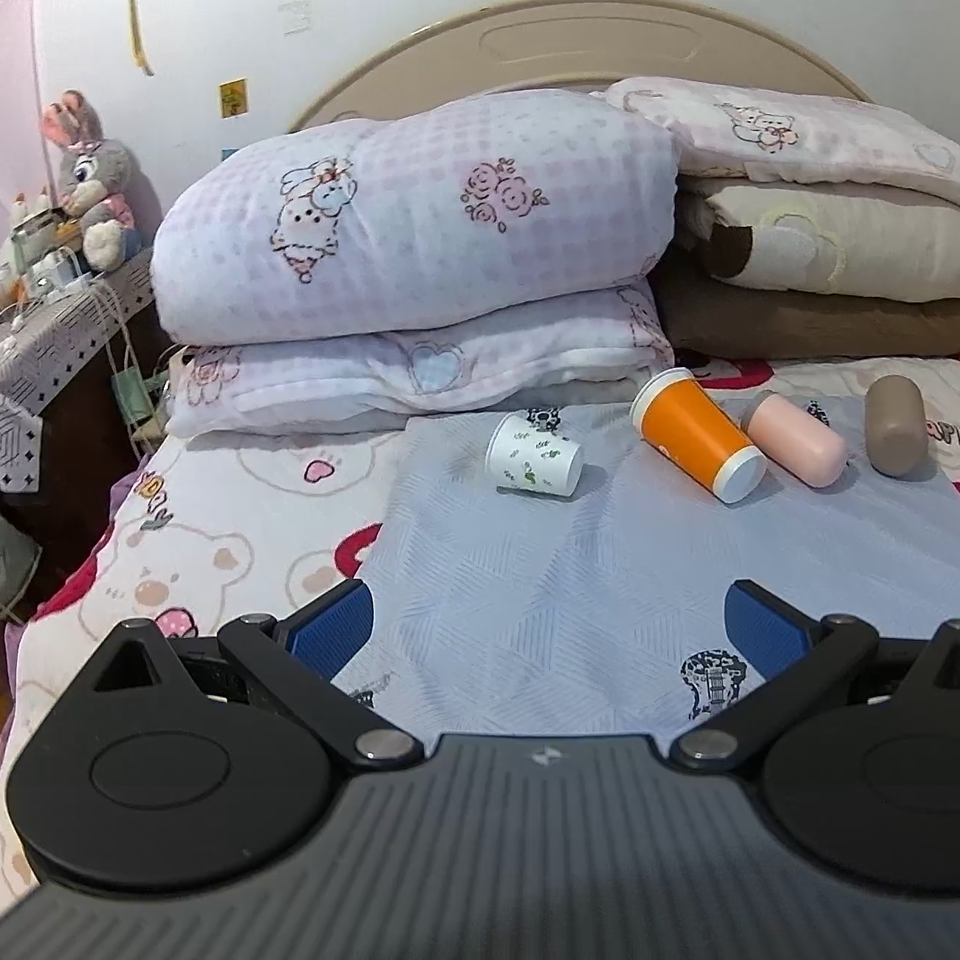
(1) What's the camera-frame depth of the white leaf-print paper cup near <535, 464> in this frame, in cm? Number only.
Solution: 52.9
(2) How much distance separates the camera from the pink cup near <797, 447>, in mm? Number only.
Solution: 524
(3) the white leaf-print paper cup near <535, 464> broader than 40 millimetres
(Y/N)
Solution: Y
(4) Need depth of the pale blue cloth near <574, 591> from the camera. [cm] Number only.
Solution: 46.2
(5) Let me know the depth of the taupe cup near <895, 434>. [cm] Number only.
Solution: 50.3
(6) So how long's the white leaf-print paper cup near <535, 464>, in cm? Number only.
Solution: 9.3
